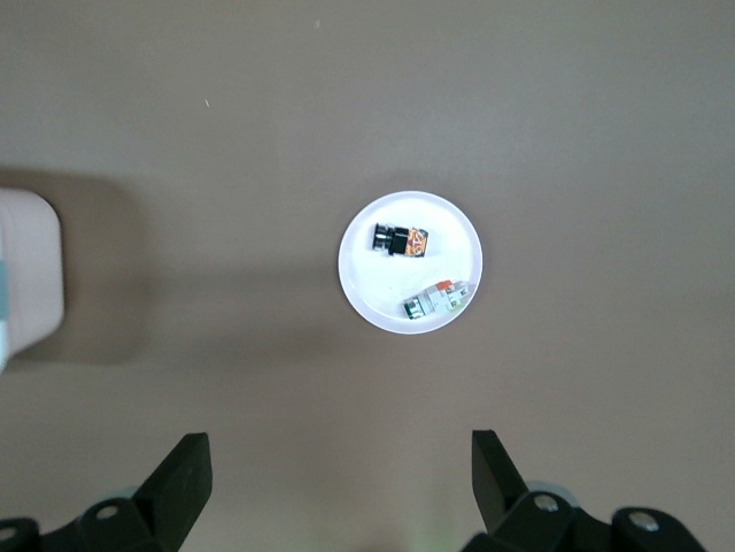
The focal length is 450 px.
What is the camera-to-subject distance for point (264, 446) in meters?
0.64

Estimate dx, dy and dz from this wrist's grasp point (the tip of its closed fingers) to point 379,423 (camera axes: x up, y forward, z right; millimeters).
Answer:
(-147, 466, 24)

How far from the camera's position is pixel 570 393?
0.62 m

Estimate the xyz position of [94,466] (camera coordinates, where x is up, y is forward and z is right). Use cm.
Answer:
(-27.6, 64.5, -40.4)

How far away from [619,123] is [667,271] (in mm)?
207

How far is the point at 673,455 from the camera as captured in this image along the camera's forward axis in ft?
2.08

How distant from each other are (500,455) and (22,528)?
118 mm

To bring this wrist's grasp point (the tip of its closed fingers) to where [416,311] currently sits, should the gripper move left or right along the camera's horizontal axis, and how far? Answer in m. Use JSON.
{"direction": "right", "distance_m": 0.071}

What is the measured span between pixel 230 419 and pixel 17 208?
14.46 inches

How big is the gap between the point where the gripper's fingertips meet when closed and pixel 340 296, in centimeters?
43.7

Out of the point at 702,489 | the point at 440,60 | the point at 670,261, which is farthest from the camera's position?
the point at 702,489

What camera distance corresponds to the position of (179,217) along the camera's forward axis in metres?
0.58

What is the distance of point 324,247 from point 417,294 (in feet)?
0.45

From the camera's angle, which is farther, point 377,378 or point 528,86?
point 377,378

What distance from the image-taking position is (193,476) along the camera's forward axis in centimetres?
13.5

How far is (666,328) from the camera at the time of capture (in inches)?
23.69

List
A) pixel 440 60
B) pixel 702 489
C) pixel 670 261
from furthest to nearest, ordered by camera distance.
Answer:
pixel 702 489 > pixel 670 261 > pixel 440 60

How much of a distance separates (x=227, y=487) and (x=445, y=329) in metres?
0.39

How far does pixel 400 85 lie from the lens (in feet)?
1.81

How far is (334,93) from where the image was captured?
55.3cm

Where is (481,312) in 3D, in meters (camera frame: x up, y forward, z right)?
(-0.046, 0.600, 0.151)

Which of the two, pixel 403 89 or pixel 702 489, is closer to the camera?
pixel 403 89

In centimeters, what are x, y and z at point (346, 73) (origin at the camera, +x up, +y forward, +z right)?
(25.4, 54.9, -3.0)

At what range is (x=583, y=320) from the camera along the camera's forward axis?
0.60 meters

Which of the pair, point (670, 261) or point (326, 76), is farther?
point (670, 261)

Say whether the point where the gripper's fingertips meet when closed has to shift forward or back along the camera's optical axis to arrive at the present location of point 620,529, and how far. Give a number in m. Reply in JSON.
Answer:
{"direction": "back", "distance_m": 0.070}

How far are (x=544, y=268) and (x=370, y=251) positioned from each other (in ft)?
0.77
